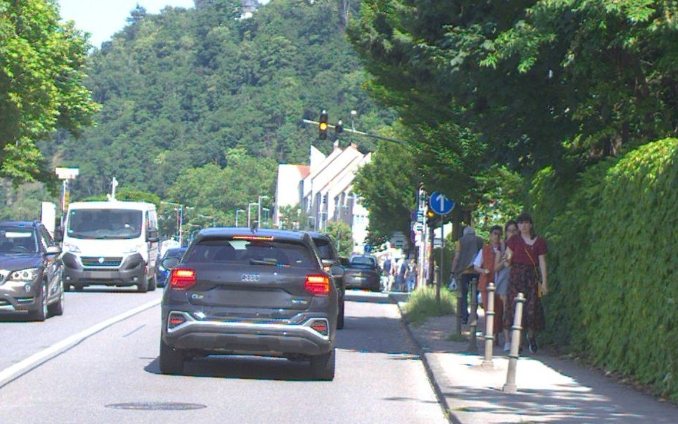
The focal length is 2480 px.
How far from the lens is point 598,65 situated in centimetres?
2732

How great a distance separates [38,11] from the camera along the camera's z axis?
68187 mm

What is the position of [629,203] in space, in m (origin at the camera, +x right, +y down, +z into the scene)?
(3.16, -0.09, 26.98)

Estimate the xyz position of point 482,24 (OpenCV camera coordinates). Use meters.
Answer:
(1.97, -2.56, 34.10)

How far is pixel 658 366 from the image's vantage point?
81.0ft

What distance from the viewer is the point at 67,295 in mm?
37604

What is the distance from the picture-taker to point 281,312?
24002mm

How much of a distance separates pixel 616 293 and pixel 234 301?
19.7 feet

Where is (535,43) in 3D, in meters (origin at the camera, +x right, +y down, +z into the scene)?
(2.23, -1.89, 28.11)

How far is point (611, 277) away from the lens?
2853cm

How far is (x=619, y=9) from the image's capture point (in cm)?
2665

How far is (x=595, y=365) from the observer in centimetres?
2724

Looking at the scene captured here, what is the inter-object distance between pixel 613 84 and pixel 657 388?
707 cm

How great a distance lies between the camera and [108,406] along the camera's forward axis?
20.4 meters
